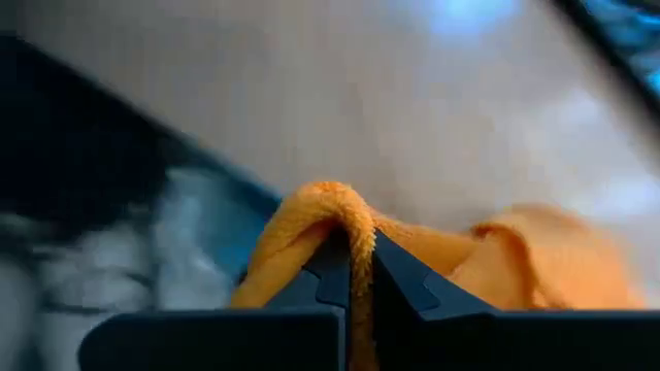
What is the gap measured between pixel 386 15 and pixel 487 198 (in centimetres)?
11.8

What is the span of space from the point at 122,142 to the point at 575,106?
10.34 inches

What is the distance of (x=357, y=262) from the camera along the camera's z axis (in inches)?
3.46

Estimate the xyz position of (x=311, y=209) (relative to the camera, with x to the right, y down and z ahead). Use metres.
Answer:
(-0.005, 0.006, 0.088)

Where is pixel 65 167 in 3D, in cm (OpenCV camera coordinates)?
(-7.4, -0.6, 9.3)

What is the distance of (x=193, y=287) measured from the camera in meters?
0.090

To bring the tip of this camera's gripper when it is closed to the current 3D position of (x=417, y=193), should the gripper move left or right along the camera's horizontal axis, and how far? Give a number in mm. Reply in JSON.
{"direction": "right", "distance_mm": 25}

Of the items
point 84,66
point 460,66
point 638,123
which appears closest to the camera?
point 84,66

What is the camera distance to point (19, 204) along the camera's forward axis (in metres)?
0.085

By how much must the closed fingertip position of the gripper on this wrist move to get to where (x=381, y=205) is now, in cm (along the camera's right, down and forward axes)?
(0.9, -1.1, 1.9)

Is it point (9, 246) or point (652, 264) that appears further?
point (652, 264)

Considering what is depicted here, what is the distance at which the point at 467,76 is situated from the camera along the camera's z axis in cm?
19.2

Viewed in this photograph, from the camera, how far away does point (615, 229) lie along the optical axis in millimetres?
175

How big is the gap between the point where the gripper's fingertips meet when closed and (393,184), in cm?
3.6

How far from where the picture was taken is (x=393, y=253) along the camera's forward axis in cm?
8.4

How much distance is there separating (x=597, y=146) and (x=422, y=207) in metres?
0.155

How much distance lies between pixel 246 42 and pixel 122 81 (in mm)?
53

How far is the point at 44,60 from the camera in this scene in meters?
0.106

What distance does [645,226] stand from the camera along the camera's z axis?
18.5 centimetres

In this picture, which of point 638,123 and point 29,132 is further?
point 638,123

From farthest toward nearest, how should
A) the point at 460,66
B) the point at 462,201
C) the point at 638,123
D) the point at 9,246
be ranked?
the point at 638,123 > the point at 460,66 > the point at 462,201 > the point at 9,246

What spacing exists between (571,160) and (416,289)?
0.178 meters

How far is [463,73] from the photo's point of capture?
0.192 metres

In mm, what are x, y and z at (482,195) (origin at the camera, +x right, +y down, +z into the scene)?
(69, 4, 151)

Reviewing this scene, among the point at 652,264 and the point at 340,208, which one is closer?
the point at 340,208

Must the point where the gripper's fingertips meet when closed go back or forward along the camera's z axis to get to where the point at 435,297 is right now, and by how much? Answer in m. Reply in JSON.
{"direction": "back", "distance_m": 0.046}
